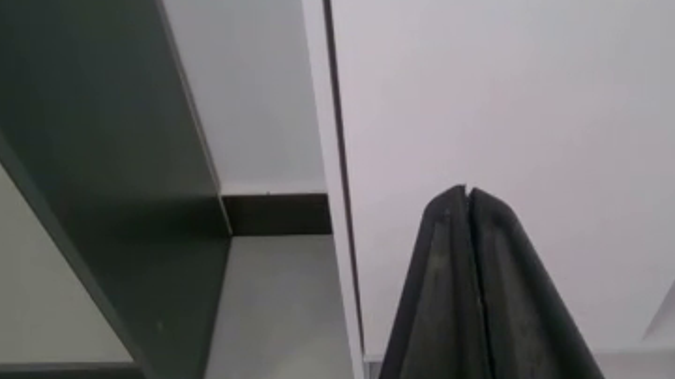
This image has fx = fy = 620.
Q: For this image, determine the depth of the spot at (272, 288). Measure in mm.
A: 740
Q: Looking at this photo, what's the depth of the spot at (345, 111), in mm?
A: 350
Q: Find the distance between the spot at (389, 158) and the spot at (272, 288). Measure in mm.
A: 407
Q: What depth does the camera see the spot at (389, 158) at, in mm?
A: 372
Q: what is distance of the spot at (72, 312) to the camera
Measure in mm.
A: 493
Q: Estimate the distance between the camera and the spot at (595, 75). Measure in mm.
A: 314
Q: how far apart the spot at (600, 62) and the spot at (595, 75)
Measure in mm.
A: 8
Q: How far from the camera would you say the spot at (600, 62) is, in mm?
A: 308
